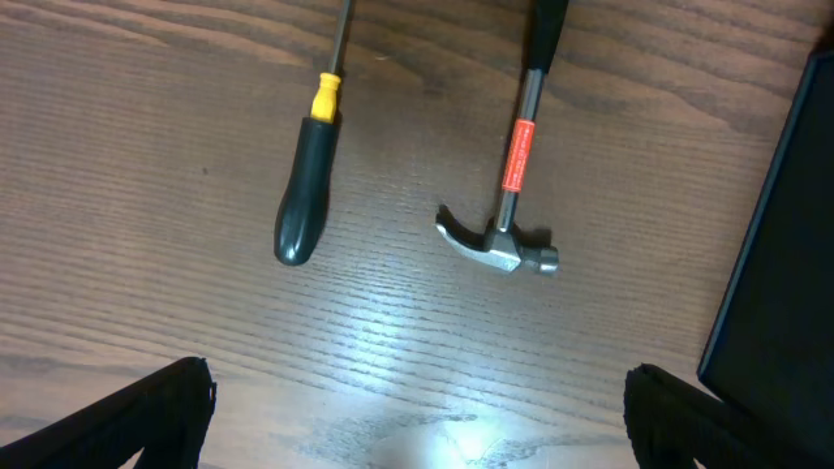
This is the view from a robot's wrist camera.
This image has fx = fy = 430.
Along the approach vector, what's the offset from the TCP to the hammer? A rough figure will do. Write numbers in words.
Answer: twelve centimetres
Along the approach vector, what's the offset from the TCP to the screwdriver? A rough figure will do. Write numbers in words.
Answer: thirteen centimetres
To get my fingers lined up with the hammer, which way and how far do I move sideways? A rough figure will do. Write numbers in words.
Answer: right by four centimetres
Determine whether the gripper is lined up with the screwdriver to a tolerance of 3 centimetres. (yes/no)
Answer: no
